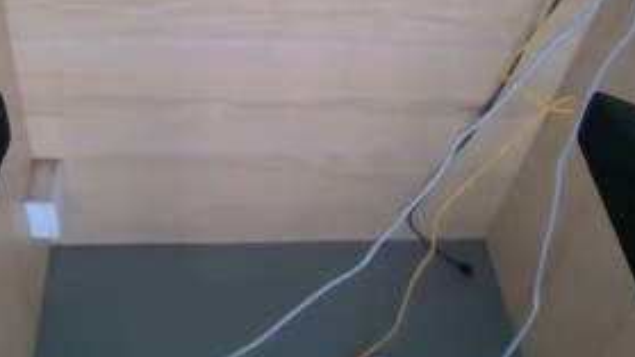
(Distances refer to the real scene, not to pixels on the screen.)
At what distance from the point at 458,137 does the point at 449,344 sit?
295 mm

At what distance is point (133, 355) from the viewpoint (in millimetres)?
1024

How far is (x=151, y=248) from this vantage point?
3.674 feet

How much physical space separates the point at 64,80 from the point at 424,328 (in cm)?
61.0

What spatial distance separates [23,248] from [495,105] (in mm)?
627

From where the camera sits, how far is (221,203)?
3.546 feet

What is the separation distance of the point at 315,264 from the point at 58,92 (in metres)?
0.468

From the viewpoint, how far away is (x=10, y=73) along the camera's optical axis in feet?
2.673

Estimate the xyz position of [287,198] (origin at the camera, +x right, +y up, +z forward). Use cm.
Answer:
(-4.2, -3.1, 109.7)

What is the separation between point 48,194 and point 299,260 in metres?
0.394

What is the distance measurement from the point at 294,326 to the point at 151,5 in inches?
19.87

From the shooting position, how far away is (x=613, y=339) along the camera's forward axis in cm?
93.0

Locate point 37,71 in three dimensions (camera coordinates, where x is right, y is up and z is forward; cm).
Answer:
(-32.2, 12.2, 85.1)

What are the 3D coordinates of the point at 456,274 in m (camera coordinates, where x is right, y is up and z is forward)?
(0.208, -0.145, 1.182)

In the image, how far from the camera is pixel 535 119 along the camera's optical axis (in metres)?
1.047

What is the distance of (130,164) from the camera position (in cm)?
98.9

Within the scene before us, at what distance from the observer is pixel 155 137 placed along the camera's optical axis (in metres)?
0.962

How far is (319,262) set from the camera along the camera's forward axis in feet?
3.785
